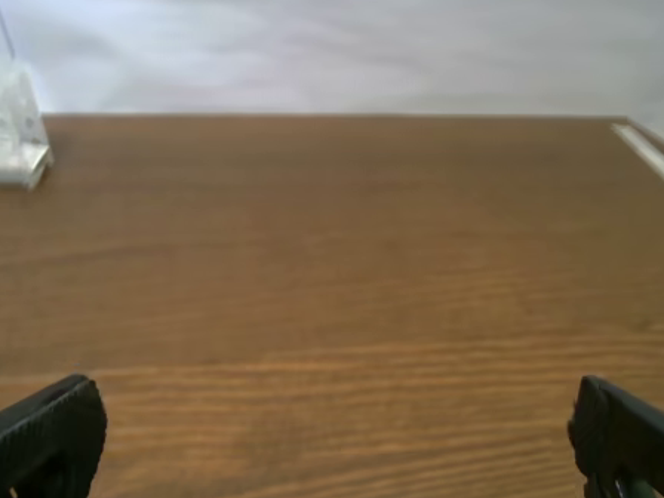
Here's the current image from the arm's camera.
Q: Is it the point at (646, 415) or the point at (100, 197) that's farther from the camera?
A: The point at (100, 197)
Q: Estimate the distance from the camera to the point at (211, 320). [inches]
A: Approx. 12.5 inches
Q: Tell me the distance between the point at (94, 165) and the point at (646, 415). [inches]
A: Approx. 19.6 inches
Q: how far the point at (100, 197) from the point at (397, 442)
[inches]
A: Approx. 13.0 inches
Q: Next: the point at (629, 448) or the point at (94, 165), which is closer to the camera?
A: The point at (629, 448)
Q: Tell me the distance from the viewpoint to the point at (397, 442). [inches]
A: Approx. 10.1 inches
